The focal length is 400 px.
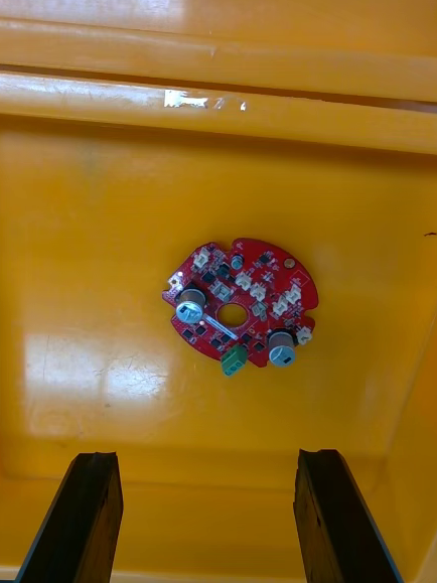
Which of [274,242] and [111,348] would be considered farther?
[111,348]

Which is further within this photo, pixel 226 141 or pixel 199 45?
pixel 226 141

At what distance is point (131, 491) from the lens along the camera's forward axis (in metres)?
0.315

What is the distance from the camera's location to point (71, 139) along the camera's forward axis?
21.1 centimetres

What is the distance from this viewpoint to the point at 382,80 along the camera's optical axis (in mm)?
146

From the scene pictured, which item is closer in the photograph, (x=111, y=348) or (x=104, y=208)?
(x=104, y=208)

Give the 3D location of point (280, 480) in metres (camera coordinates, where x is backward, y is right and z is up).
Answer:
(-0.322, 0.050, -0.152)

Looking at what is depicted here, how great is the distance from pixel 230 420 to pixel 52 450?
0.455 feet

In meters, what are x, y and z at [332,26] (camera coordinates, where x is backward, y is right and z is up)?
(-0.194, 0.058, 0.134)

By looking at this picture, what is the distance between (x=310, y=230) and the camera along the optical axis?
0.235m

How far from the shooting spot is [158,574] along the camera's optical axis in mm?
273

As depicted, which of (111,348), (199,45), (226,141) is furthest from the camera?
(111,348)

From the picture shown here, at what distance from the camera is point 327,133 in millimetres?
154

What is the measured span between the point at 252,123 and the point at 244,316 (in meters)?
0.131

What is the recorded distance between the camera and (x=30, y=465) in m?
0.310

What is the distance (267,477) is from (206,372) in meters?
0.113

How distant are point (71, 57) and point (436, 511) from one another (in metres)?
0.319

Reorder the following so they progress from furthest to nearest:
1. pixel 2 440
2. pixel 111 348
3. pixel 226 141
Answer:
pixel 2 440
pixel 111 348
pixel 226 141

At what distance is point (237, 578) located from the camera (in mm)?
274

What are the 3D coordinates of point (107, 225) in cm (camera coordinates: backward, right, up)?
(-23.1, -6.6, 3.9)

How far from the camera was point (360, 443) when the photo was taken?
0.308 m

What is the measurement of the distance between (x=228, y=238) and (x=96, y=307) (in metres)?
0.096

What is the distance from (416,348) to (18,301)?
26.7 centimetres
